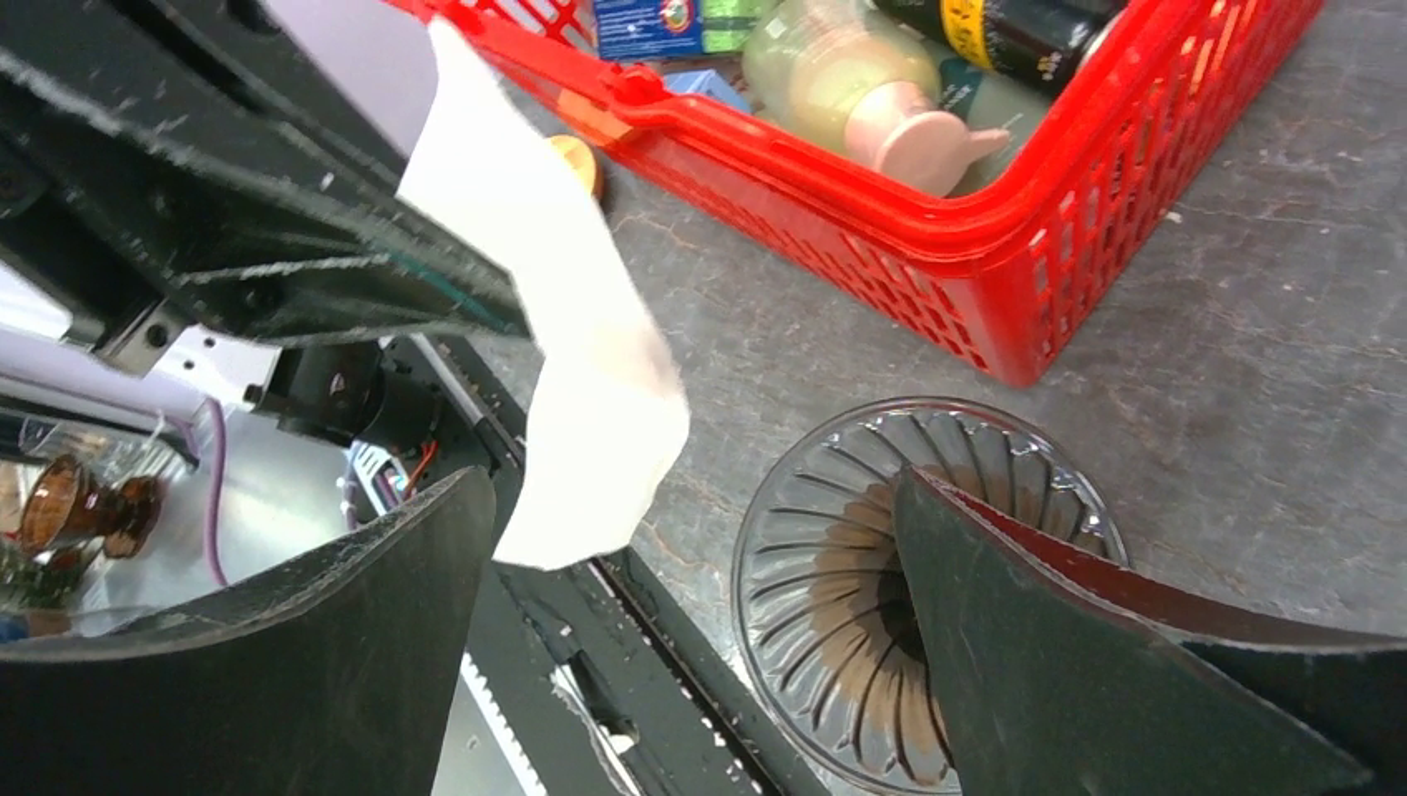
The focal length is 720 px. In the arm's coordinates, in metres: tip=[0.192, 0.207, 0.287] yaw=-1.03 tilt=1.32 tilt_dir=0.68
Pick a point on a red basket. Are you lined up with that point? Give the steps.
Red basket: pixel (989, 266)
Going straight down, the gripper lands at: (690, 483)
Error right in the picture: about 0.062 m
Error up in the picture: about 0.064 m
Picture right, in the arm's axes = (cos(yaw), sin(yaw)) = (cos(-1.03), sin(-1.03)) = (0.515, -0.857)
Picture up, in the arm's axes = (-sin(yaw), cos(yaw)) = (0.857, 0.515)
Move = error right * picture right + error up * picture up = 0.062 * (0.515, -0.857) + 0.064 * (0.857, 0.515) = (0.087, -0.020) m
Target = tip + move = (0.192, 0.207) + (0.087, -0.020) = (0.279, 0.187) m
Distance to move = sqrt(0.087^2 + (-0.020)^2) = 0.089 m
Lined up (within 0.02 m)? 0.089 >= 0.02, so no
